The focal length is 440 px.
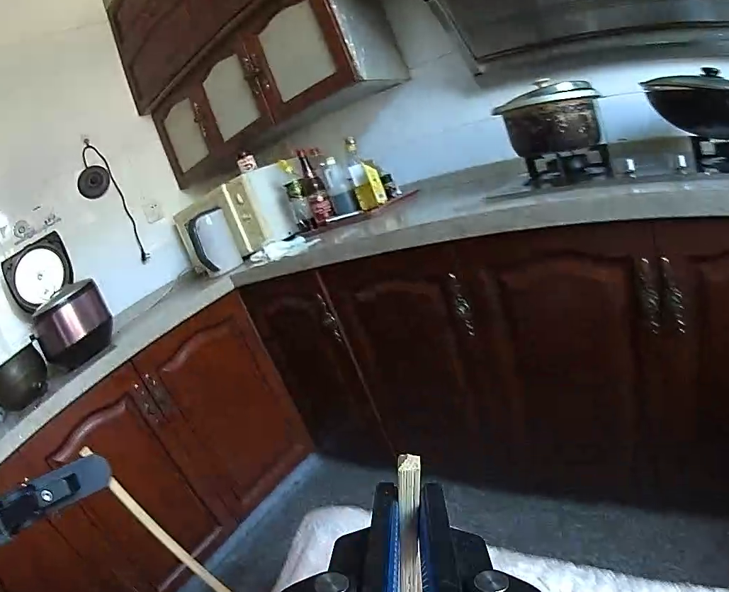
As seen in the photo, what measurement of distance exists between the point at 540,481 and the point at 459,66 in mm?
1239

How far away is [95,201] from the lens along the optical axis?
4.974ft

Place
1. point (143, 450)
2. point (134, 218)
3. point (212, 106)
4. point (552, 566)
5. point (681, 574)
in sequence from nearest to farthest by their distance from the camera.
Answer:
point (552, 566)
point (681, 574)
point (143, 450)
point (212, 106)
point (134, 218)

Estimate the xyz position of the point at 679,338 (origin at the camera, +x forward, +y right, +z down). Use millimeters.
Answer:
(648, 570, 48)

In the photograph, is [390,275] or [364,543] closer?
[364,543]

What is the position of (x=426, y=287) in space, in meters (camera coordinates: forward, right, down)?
(0.958, 0.136, -0.019)

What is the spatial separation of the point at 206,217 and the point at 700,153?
1420mm

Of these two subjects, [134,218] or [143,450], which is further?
[134,218]

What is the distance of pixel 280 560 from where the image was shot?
3.824ft

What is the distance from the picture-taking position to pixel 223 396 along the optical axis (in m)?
1.308

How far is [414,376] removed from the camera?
110.5 centimetres

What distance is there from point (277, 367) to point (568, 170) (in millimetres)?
1093

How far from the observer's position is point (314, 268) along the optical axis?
1.136m

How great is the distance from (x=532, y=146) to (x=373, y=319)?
56.6cm

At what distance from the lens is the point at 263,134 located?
1451 mm

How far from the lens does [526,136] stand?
2.821 ft

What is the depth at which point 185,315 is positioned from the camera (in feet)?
4.066

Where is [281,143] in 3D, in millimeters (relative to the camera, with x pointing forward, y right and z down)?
(1757, -350, -655)

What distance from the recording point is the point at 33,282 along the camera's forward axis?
1.209 meters

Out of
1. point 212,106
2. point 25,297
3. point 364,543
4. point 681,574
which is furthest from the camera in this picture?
point 212,106

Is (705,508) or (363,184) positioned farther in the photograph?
(363,184)

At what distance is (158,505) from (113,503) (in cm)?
14.7

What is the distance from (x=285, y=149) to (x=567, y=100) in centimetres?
124.9
